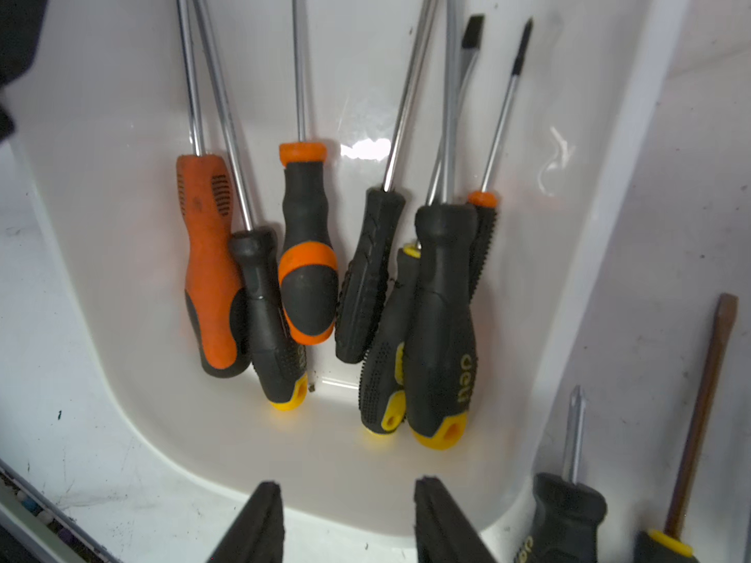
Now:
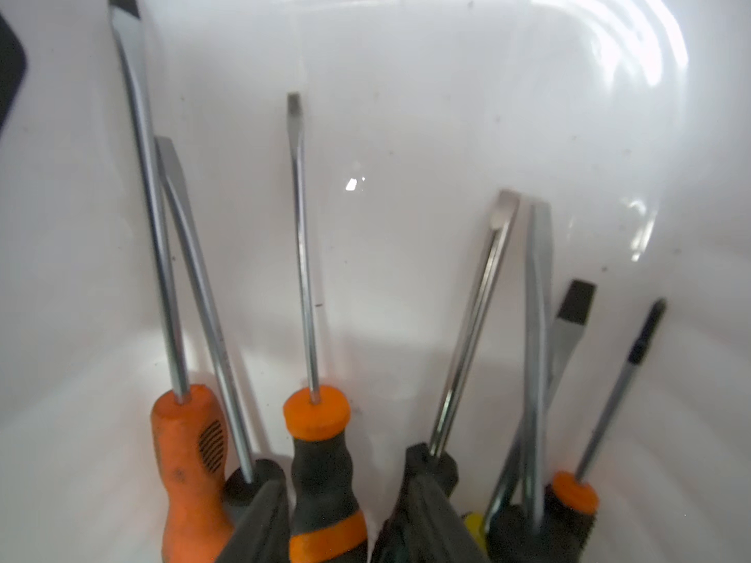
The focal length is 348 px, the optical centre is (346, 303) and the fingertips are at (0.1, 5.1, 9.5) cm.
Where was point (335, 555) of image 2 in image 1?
[312, 263]
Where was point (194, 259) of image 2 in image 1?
[209, 39]
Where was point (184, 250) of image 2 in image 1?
[201, 33]
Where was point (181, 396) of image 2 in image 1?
[198, 150]
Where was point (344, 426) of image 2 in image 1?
[322, 162]
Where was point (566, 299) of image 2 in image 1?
[466, 30]
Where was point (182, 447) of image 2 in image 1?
[200, 179]
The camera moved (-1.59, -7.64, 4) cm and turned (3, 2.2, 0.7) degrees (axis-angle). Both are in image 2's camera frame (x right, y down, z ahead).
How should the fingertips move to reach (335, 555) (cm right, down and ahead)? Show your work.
In image 1: (312, 263)
Lens distortion: small
With the camera's turn undone = (312, 263) rotated by (-3, -2.2, -0.7) degrees = (298, 282)
Disparity in y = 282 − 555 = -273 px
Pixels from centre = 282 − 303 = -21 px
Depth = (focal length × move down − pixels from centre × move ahead) ÷ disparity = (348 × (-7.64) − (-21) × 4) ÷ (-273) = (-2658.72 − (-84)) ÷ (-273) = -2574.72 ÷ (-273) = 9.4 cm
Right of the camera ≈ -0.3 cm
Down from the camera ≈ 6.4 cm
From the fingertips = (right, down, depth) − fingertips = (-0.3, 6.4, 9.4) − (0.1, 5.1, 9.5) = (-0.4, 1.3, -0.1) cm
Is that point where the fingertips would close? maybe
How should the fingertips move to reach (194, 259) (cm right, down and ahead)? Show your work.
In image 1: (209, 39)
Lens distortion: small, but non-square pixels can throw off triangulation
Depth ≈ 9.9 cm
Right of the camera = (x − centre x) × depth ÷ focal length = (194 − 346) × 9.9 ÷ 348 = -4.3 cm
Down from the camera = (y − centre y) × depth ÷ focal length = (259 − 303) × 9.9 ÷ 348 = -1.3 cm
From the fingertips = (right, down, depth) − fingertips = (-4.3, -1.3, 9.9) − (0.1, 5.1, 9.5) = (-4.4, -6.4, 0.4) cm
Is that point where the fingertips would close? no
